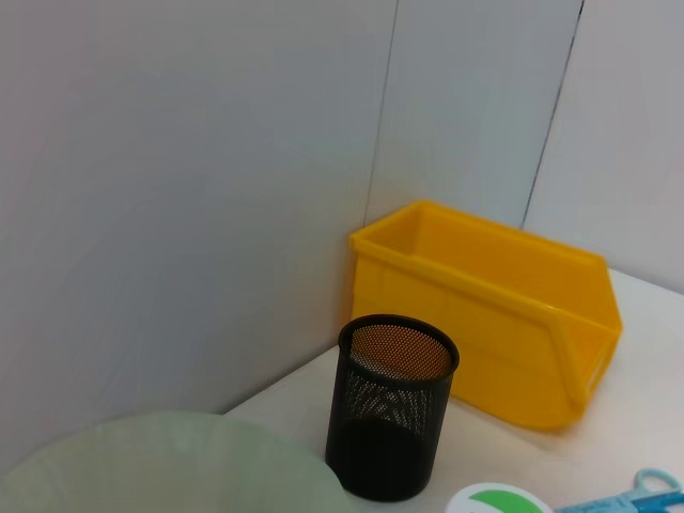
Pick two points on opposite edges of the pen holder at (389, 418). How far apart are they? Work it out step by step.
Physical size ≈ 7.5 cm
Edge pixels: (334, 395), (442, 422)
Size in pixels = sqrt((442 - 334)^2 + (422 - 395)^2) = 111 px
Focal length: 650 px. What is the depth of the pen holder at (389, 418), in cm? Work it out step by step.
Distance = focal length * physical size / size in pixels = 650 * 7.5 / 111 = 43.9 cm
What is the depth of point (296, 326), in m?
0.568
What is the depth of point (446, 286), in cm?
53.0
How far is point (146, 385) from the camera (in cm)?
43.9
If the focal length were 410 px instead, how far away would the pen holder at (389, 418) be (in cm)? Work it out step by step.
Distance = focal length * physical size / size in pixels = 410 * 7.5 / 111 = 27.7 cm
